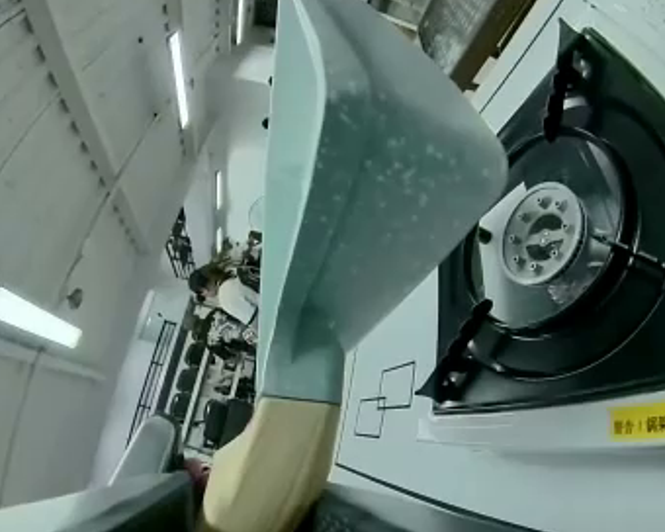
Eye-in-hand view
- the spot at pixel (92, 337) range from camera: 2.80 metres.
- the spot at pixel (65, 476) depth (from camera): 2.08 metres.
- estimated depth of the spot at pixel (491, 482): 0.22 metres.
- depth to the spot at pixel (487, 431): 0.17 metres.
